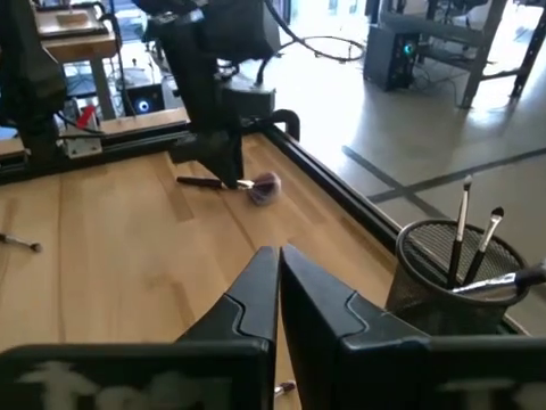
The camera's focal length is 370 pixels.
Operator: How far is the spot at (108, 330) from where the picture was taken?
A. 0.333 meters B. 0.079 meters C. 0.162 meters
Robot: A. 0.333 meters
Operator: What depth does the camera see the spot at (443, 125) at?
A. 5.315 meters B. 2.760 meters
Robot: B. 2.760 meters
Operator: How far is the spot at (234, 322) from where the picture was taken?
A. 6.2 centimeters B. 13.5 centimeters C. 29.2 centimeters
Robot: A. 6.2 centimeters
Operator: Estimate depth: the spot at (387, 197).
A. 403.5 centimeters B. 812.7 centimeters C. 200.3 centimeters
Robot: C. 200.3 centimeters
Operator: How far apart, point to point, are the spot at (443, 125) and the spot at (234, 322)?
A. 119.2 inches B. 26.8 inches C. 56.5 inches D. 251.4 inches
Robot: A. 119.2 inches
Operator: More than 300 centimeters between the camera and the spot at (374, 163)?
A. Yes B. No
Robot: B. No
